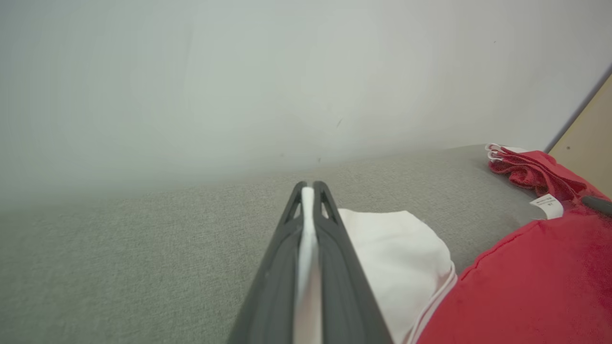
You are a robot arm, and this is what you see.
Does the spot at column 213, row 205 lie farther from the camera than the spot at column 380, row 139? Answer yes or no.
Answer: no
Does the spot at column 84, row 308 lie farther from the camera than the spot at column 91, row 25? Answer yes or no.
Answer: no
Does the spot at column 313, row 64 lie farther from the camera than the spot at column 121, row 252? Answer yes or no.
Answer: yes
How far is it from the spot at column 213, row 205 over to the spot at column 313, row 64?
Answer: About 10.6 inches, straight-line.
Estimate how far from the lens the spot at column 114, row 292 is.
Answer: Around 5.5 inches.
How far apart are the spot at column 84, row 308 and the spot at column 121, row 252 in real space, point to point?
Answer: About 1.6 inches, straight-line.
